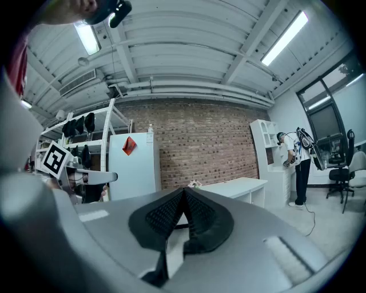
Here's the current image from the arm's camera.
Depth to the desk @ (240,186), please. 103.4 cm
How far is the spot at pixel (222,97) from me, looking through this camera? 169.7 cm
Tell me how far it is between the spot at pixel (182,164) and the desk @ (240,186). 96.0 cm
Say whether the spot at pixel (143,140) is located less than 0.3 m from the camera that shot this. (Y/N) N
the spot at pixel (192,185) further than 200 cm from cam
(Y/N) N
